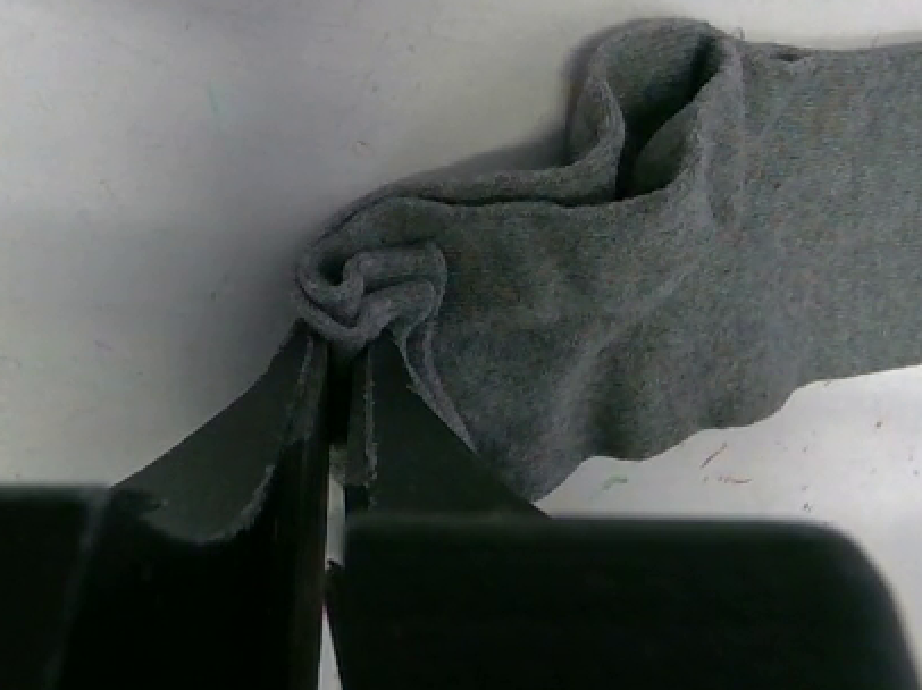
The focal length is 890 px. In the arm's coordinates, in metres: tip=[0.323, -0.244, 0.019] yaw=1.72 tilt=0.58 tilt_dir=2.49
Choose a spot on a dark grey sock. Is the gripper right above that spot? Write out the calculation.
Dark grey sock: at (768, 219)
Where the gripper would land: (330, 313)
Error right in the image ~ 0.097 m
Error up in the image ~ 0.003 m
Image right, in the arm's axes = (cos(yaw), sin(yaw)) = (cos(1.72), sin(1.72)) = (-0.149, 0.989)
Image up, in the arm's axes = (-sin(yaw), cos(yaw)) = (-0.989, -0.149)
Move = error right * image right + error up * image up = 0.097 * (-0.149, 0.989) + 0.003 * (-0.989, -0.149) = (-0.017, 0.095) m
New position = tip + move = (0.323, -0.244) + (-0.017, 0.095) = (0.306, -0.149) m
Length of the move = sqrt((-0.017)**2 + 0.095**2) = 0.097 m
Lined up (within 0.02 m)? 0.097 >= 0.02, so no
